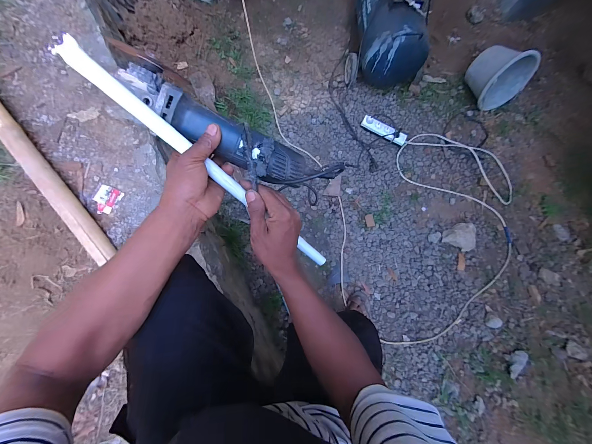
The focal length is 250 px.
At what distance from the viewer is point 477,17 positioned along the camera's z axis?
1.388 m

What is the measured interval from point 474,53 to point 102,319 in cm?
192.6

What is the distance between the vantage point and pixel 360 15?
3.815 ft

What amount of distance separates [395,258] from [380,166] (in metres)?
0.473

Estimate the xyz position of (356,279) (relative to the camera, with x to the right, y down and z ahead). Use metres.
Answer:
(0.287, 0.276, 1.197)

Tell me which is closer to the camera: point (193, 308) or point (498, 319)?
point (193, 308)

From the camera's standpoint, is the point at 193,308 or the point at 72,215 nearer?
the point at 193,308

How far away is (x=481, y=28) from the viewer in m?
1.383

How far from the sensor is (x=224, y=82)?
4.176 feet

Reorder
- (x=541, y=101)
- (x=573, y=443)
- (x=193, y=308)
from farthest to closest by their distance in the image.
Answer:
(x=541, y=101) → (x=573, y=443) → (x=193, y=308)

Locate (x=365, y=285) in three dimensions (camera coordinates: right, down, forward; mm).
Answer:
(329, 301, 1192)

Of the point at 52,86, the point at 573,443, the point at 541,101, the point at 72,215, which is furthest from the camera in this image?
the point at 541,101

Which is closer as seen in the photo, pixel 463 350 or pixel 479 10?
pixel 463 350

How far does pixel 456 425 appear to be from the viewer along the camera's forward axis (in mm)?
1037

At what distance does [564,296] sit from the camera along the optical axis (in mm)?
1172

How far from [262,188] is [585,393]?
1.682 m

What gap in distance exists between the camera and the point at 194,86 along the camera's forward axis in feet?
4.055

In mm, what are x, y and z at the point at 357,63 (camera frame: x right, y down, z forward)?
(297, -771, 1216)

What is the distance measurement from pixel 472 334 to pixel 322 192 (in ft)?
3.063

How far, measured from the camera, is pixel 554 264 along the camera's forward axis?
120.7 centimetres

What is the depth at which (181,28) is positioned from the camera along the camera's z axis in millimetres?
1178

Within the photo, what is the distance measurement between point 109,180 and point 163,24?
2.853 feet

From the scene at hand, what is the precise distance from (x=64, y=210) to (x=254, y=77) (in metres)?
1.045
